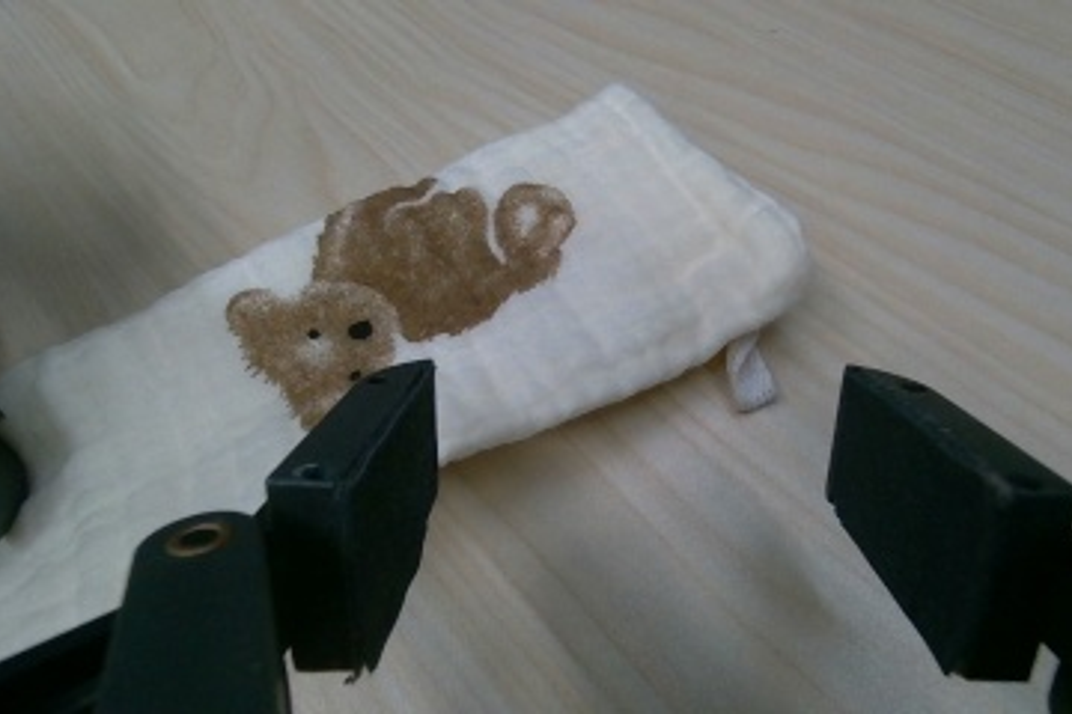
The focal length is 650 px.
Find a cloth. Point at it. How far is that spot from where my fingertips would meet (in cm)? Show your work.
Where the fingertips would meet: pixel (622, 394), depth ~ 11.2 cm
Cloth: pixel (564, 269), depth ~ 14.8 cm
Forward = object depth - fingertip depth = 14.8 - 11.2 = 3.6 cm
Right of the fingertips ~ -1.0 cm
Down from the fingertips ~ -2.6 cm
Total distance = sqrt(forward**2 + right**2 + down**2) = sqrt(3.6**2 + (-1.0)**2 + (-2.6)**2) = 4.6 cm
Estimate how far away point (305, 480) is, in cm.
6.4
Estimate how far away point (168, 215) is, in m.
0.178
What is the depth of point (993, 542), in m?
0.064
